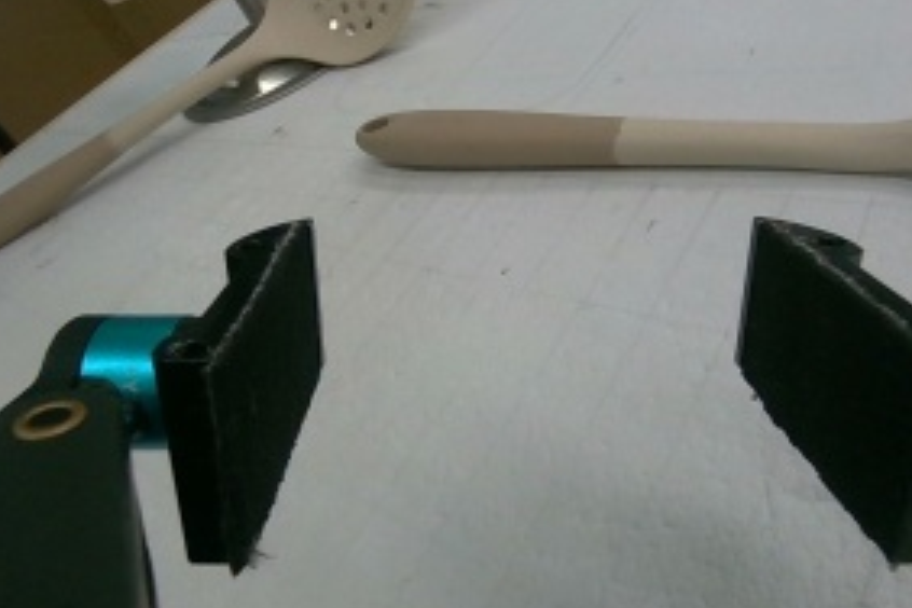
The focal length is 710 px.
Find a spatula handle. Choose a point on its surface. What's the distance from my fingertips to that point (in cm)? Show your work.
Where the fingertips would meet: at (516, 281), depth ≈ 11.2 cm
Spatula handle: at (428, 137), depth ≈ 25.3 cm
Ahead = object depth - fingertip depth = 25.3 - 11.2 = 14.1 cm
Right of the fingertips ≈ -2.0 cm
Down from the fingertips ≈ -4.4 cm
Distance = √(ahead² + right² + down²) = √(14.1² + (-2.0)² + (-4.4)²) = 14.9 cm
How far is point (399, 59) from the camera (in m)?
0.362
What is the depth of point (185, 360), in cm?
6.9
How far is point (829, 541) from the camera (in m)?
0.123
